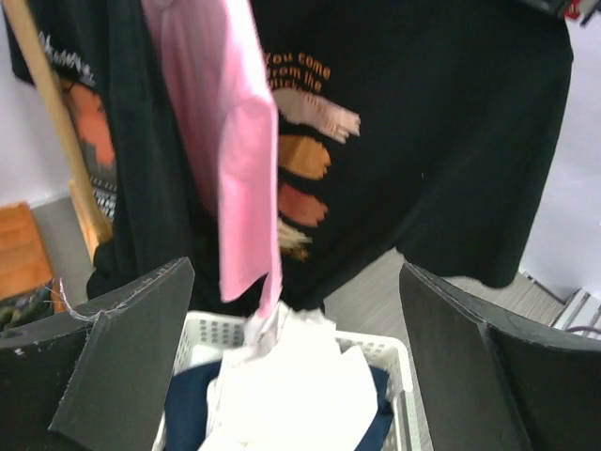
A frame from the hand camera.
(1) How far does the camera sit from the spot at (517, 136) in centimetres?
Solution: 26.6
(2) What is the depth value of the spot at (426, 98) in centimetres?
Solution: 28.0
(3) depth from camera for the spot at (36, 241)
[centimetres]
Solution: 54.1
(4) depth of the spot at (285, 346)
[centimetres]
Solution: 37.8
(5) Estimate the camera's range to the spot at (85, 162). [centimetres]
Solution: 44.8
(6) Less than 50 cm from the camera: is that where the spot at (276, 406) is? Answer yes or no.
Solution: Yes.
